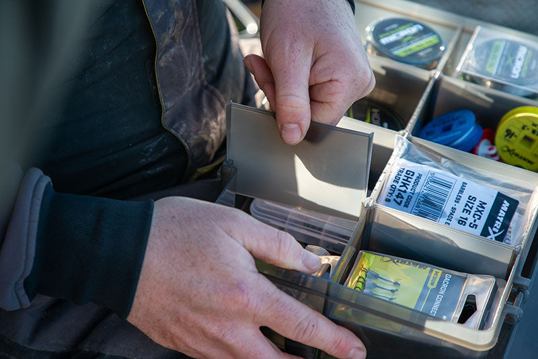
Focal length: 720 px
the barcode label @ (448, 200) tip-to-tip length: 2.8 inches
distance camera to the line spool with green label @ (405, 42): 20.7 inches
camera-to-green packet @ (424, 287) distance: 13.8 inches
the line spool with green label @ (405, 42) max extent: 2.3 inches
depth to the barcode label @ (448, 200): 15.4 inches
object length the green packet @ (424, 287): 2.7 inches
